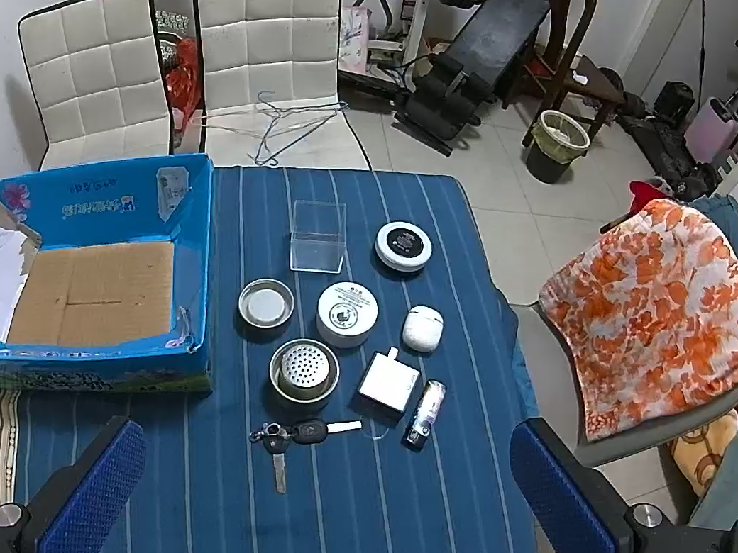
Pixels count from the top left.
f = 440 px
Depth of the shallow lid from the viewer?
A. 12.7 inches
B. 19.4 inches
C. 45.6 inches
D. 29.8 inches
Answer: B.
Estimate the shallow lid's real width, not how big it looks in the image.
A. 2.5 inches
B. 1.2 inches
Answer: A.
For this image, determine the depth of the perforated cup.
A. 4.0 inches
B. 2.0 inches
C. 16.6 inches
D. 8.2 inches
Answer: C.
